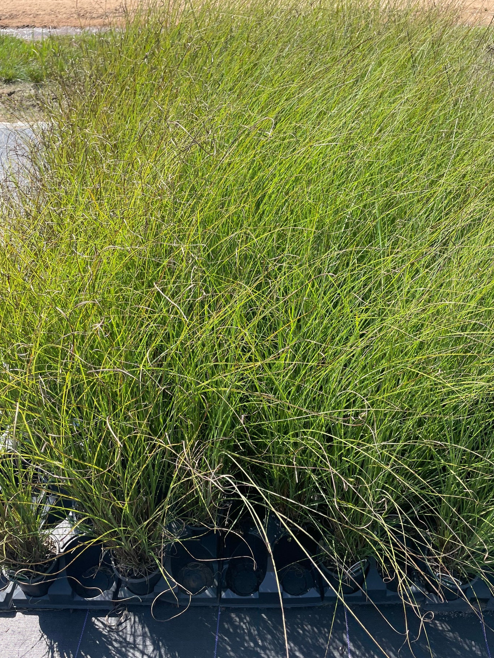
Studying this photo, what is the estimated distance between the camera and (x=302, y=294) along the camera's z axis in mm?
1497

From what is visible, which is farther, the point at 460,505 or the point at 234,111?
the point at 234,111

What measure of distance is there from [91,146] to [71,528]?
156 centimetres

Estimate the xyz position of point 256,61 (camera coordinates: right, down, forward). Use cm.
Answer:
(5, -136, 275)

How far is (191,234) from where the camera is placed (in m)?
1.58

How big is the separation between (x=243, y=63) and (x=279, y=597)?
2.50m

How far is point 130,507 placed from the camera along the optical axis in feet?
4.07

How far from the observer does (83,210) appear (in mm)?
1744

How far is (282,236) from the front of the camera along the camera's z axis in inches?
69.0

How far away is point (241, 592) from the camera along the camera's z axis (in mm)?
1354

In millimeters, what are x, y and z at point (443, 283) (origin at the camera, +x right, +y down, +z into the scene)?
(554, -127, 1518)

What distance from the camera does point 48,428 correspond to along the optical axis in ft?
4.06

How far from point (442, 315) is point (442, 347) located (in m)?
0.08

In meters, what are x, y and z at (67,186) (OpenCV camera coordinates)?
(-0.63, -0.50, 1.90)

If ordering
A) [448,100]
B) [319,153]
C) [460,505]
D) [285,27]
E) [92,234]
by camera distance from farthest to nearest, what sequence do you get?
[285,27], [448,100], [319,153], [92,234], [460,505]

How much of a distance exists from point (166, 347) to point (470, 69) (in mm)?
2475

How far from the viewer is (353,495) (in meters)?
1.28

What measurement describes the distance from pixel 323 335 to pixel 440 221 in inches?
28.4

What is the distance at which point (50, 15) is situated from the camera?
6115 mm

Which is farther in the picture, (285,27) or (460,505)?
(285,27)

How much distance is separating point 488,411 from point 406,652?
0.63 metres

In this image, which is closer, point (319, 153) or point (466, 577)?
point (466, 577)

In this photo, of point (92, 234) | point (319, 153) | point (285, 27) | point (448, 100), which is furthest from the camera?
point (285, 27)
